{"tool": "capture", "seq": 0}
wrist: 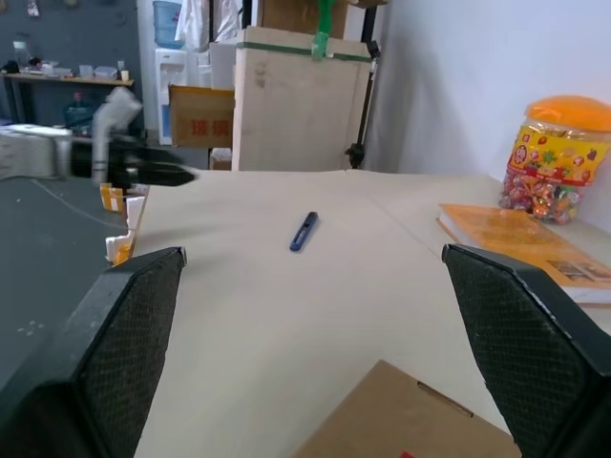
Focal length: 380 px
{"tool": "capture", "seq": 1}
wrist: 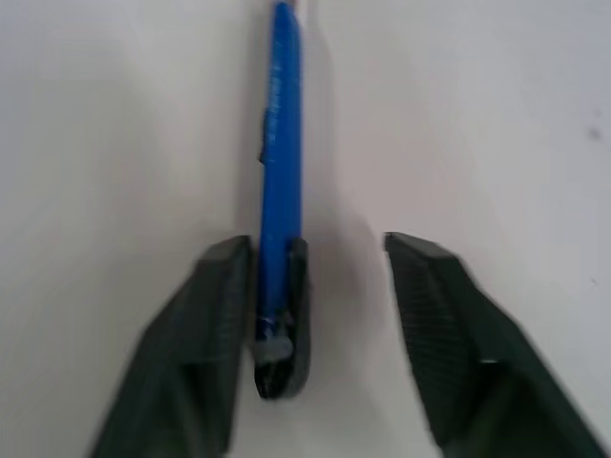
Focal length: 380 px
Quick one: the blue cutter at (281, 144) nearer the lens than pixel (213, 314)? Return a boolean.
False
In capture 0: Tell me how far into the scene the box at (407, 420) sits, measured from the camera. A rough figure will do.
22 cm
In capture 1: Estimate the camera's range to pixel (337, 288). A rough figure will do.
10 cm
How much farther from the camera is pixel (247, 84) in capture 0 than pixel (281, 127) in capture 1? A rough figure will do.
99 cm
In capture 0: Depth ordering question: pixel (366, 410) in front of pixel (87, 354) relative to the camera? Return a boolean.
False
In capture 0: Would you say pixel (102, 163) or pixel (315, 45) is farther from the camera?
Pixel (315, 45)
